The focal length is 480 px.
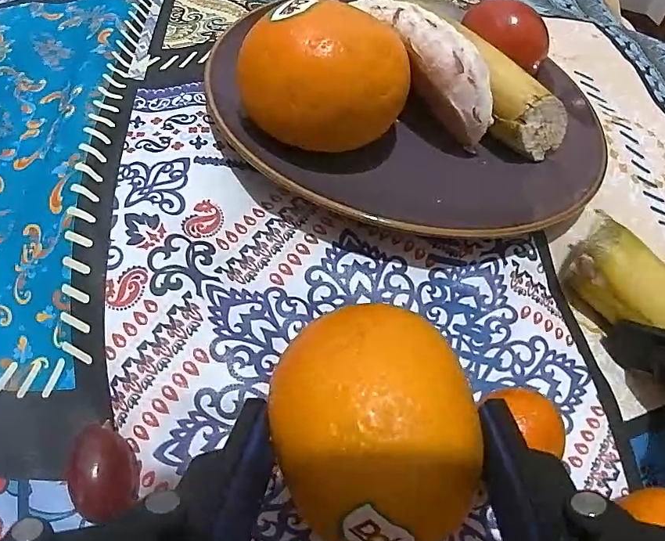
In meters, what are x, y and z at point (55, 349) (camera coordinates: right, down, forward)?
(-0.093, 0.025, 0.141)

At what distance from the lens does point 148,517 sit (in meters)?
0.069

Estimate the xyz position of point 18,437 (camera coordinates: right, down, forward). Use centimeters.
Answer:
(-10.1, 5.1, 12.2)

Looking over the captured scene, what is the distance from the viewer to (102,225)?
0.159 meters

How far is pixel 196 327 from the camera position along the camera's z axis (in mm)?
147

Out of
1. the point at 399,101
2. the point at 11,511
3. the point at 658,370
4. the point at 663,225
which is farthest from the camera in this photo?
the point at 663,225

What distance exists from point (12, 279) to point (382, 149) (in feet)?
0.516

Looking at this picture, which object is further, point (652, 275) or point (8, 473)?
point (652, 275)

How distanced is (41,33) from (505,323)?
293mm

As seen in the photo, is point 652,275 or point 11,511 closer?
point 11,511

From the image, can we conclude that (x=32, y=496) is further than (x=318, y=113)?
No

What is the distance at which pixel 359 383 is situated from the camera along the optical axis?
91 mm

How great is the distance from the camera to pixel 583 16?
0.333 m

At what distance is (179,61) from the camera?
22.2 cm

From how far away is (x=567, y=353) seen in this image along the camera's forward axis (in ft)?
0.515

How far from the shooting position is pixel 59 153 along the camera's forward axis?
0.172 meters

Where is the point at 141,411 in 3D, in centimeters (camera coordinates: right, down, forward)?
(-5.8, 4.1, 13.2)

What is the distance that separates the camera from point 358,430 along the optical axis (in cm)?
8.7

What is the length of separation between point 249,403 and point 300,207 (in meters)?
0.093

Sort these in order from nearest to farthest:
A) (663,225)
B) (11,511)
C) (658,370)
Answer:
1. (11,511)
2. (658,370)
3. (663,225)

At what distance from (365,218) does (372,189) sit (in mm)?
24

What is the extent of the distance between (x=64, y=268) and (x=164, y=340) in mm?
48

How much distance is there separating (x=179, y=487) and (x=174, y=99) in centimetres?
17.5
